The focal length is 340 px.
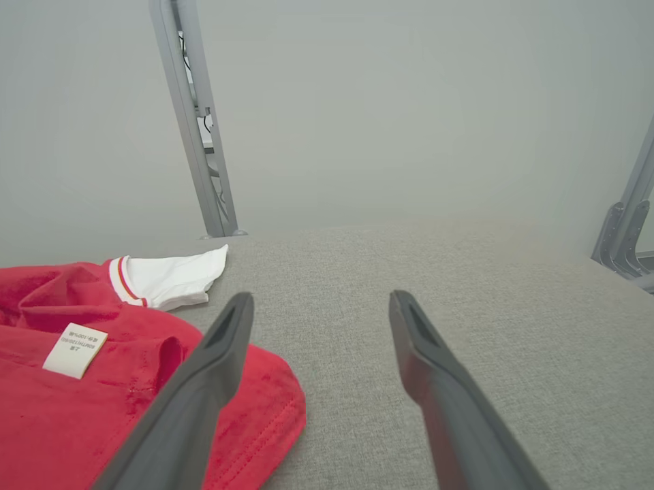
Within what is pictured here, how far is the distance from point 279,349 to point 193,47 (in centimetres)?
60.8

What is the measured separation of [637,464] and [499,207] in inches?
28.56

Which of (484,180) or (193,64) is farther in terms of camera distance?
(484,180)

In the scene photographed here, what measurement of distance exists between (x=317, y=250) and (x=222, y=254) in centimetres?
10.7

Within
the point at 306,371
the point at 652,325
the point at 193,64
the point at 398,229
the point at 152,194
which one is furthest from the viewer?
the point at 152,194

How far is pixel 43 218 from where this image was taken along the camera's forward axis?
69.9 centimetres

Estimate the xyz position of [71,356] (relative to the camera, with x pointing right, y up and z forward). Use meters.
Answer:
(-0.159, -0.069, 0.196)

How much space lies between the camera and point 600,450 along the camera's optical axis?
0.170 meters

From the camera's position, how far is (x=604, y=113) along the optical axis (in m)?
0.740

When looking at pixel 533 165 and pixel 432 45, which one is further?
pixel 533 165

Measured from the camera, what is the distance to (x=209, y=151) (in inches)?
27.56

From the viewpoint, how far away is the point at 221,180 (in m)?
0.726

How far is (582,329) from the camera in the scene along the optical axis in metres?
0.256

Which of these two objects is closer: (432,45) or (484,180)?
(432,45)

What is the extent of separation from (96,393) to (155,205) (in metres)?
0.610

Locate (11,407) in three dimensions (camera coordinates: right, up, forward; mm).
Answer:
(-175, -90, 168)

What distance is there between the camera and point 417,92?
687 millimetres

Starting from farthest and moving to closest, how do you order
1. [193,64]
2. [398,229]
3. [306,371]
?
[193,64]
[398,229]
[306,371]

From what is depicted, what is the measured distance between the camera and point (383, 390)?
0.682 feet

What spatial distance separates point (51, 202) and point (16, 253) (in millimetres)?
168

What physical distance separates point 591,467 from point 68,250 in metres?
0.930

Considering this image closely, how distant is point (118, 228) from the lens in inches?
28.84

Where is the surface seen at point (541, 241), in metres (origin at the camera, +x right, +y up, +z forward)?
(0.252, 0.003, 0.403)
